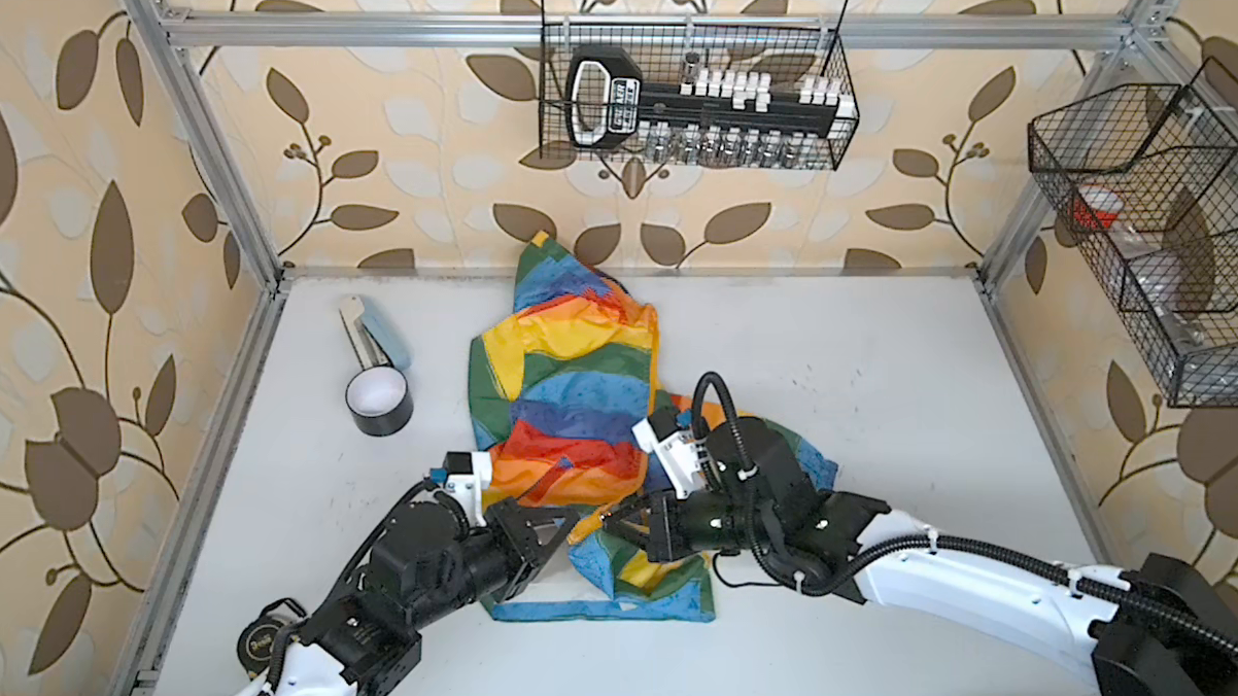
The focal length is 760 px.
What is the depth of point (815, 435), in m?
1.044
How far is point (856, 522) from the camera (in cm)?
61.6
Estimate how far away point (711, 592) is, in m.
0.892
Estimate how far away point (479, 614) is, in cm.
88.4
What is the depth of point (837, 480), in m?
0.996
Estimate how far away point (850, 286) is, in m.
1.231
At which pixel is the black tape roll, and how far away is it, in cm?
(378, 398), 107.7 cm
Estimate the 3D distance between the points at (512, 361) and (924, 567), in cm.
66.0
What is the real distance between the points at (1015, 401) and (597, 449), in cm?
60.9
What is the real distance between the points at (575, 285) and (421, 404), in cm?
27.6
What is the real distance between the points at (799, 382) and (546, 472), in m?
0.395
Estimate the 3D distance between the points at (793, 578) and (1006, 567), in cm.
16.0
